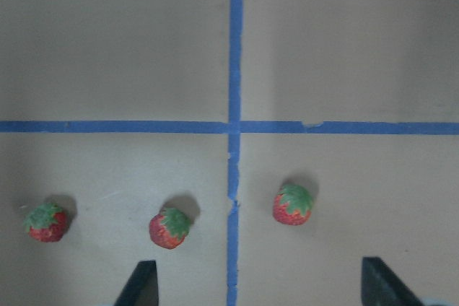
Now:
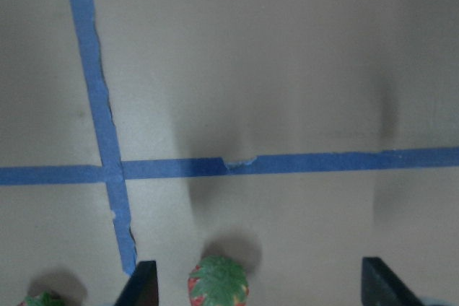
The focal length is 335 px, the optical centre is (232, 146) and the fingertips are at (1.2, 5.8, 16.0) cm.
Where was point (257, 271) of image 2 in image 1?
[315, 199]
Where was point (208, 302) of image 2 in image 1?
[291, 207]
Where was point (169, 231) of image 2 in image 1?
[263, 169]
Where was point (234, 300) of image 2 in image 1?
[306, 207]
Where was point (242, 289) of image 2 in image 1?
[311, 203]
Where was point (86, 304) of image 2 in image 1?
[197, 220]
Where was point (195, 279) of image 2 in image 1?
[281, 195]
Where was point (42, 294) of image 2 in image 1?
[174, 207]
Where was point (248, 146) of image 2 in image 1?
[319, 115]
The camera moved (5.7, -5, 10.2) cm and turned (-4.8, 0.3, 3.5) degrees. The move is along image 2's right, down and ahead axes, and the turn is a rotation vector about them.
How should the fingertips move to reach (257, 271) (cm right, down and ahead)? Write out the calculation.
Match in image 1: (315, 199)
Lens distortion: small
With the camera's turn undone = (315, 199) rotated by (4.8, -0.3, -3.5) degrees = (315, 165)
Shift in y = 165 − 271 = -106 px
Pixels from centre = 165 − 146 = 19 px
Depth = (focal length × move down − pixels from centre × move ahead) ÷ shift = (335 × (-5) − 19 × 10.2) ÷ (-106) = (-1675 − 193.8) ÷ (-106) = -1868.8 ÷ (-106) = 17.6 cm
Right of the camera = (x − centre x) × depth ÷ focal length = (257 − 232) × 17.6 ÷ 335 = 1.3 cm
Down from the camera = (y − centre y) × depth ÷ focal length = (271 − 146) × 17.6 ÷ 335 = 6.6 cm
Offset = (right, down, depth) − fingertips = (1.3, 6.6, 17.6) − (1.2, 5.8, 16.0) = (0.1, 0.8, 1.6) cm
Is that point where the fingertips would close? maybe
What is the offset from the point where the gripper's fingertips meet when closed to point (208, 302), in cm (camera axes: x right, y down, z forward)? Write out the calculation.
Match in image 1: (291, 207)
Lens distortion: small
With the camera's turn undone = (291, 207) rotated by (4.8, -0.3, -3.5) degrees = (291, 175)
Shift in y = 175 − 302 = -127 px
Pixels from centre = 175 − 146 = 29 px
Depth = (focal length × move down − pixels from centre × move ahead) ÷ shift = (335 × (-5) − 29 × 10.2) ÷ (-127) = (-1675 − 295.8) ÷ (-127) = -1970.8 ÷ (-127) = 15.5 cm
Right of the camera = (x − centre x) × depth ÷ focal length = (208 − 232) × 15.5 ÷ 335 = -1.1 cm
Down from the camera = (y − centre y) × depth ÷ focal length = (302 − 146) × 15.5 ÷ 335 = 7.2 cm
Offset = (right, down, depth) − fingertips = (-1.1, 7.2, 15.5) − (1.2, 5.8, 16.0) = (-2.3, 1.4, -0.5) cm
Is that point where the fingertips would close? maybe
